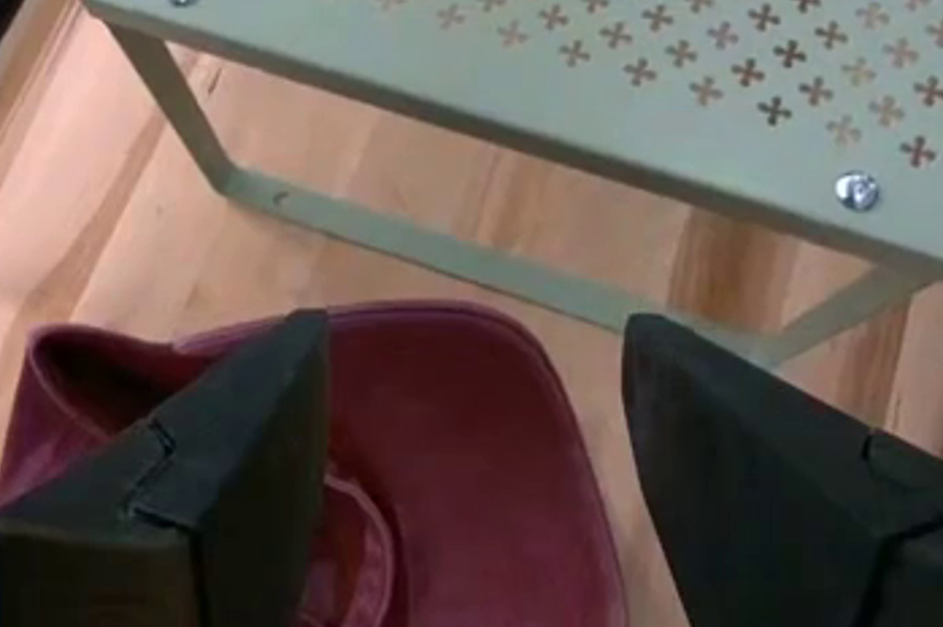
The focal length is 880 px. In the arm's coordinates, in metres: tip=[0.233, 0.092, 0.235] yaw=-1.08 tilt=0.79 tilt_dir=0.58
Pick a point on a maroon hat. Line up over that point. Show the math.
Maroon hat: at (460, 601)
Going straight down, the gripper lands at: (486, 535)
Gap right in the picture ~ -0.009 m
Gap up in the picture ~ -0.021 m
Picture right, in the arm's axes = (cos(yaw), sin(yaw)) = (cos(-1.08), sin(-1.08)) = (0.471, -0.882)
Picture up, in the arm's axes = (-sin(yaw), cos(yaw)) = (0.882, 0.471)
Move = gap right * picture right + gap up * picture up = -0.009 * (0.471, -0.882) + (-0.021) * (0.882, 0.471) = (-0.023, -0.002) m
New position = tip + move = (0.233, 0.092) + (-0.023, -0.002) = (0.210, 0.090) m
Length of the move = sqrt((-0.023)**2 + (-0.002)**2) = 0.023 m
Lined up already (within 0.02 m)? 0.023 >= 0.02, so no
